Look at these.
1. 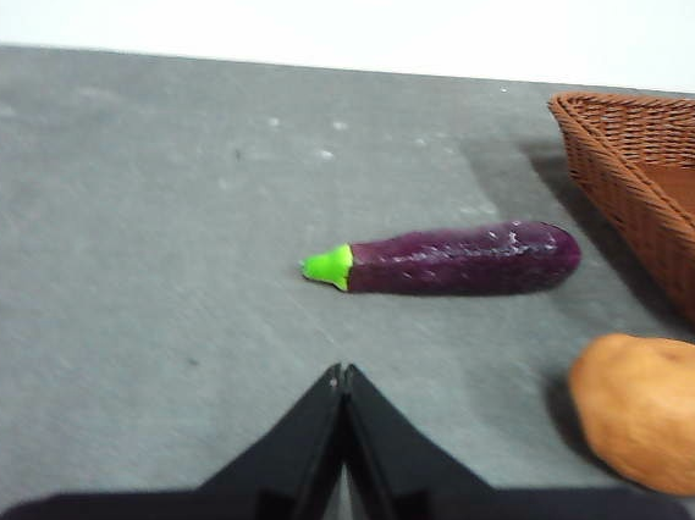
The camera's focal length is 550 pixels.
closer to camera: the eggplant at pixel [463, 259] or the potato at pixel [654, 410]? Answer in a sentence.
It's the potato.
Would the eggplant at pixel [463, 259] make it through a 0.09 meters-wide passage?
Yes
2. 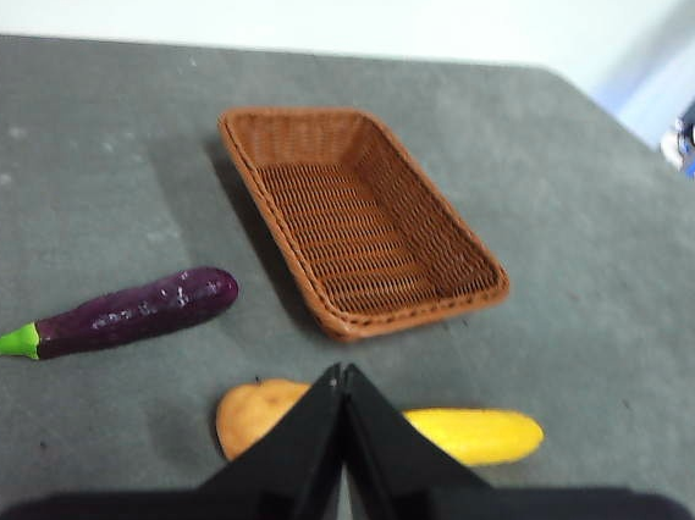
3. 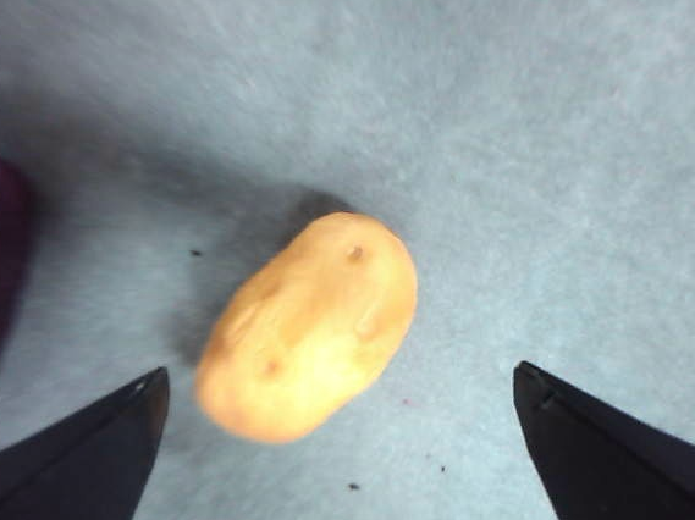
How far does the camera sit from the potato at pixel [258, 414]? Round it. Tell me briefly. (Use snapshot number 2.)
Maybe 0.35 meters.
